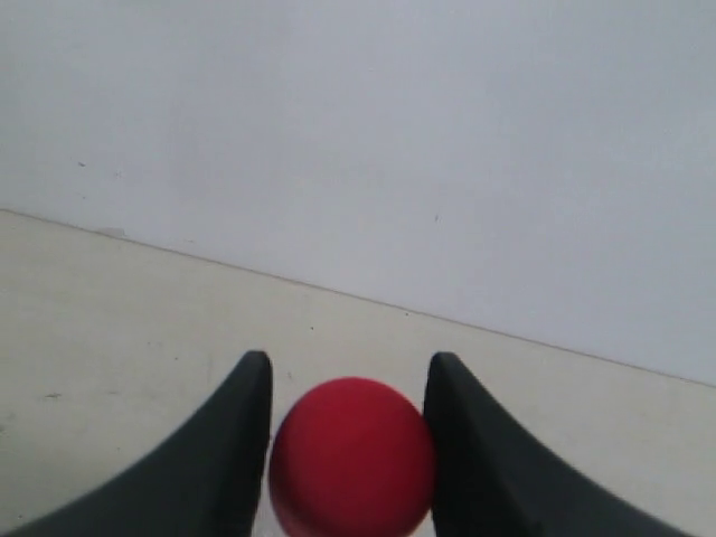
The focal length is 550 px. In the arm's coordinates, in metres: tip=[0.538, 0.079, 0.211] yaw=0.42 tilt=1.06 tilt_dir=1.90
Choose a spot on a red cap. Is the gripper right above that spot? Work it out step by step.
Red cap: at (352, 453)
Spot straight below the gripper: (354, 393)
Error right in the image ≈ -0.003 m
Error up in the image ≈ -0.017 m
Image right, in the arm's axes = (cos(yaw), sin(yaw)) = (cos(0.42), sin(0.42)) = (0.913, 0.408)
Image up, in the arm's axes = (-sin(yaw), cos(yaw)) = (-0.408, 0.913)
Move = error right * image right + error up * image up = -0.003 * (0.913, 0.408) + (-0.017) * (-0.408, 0.913) = (0.004, -0.017) m
Target = tip + move = (0.538, 0.079) + (0.004, -0.017) = (0.542, 0.062) m
Length of the move = sqrt(0.004^2 + (-0.017)^2) = 0.017 m
Lined up (within 0.02 m)? 0.017 < 0.02, so yes
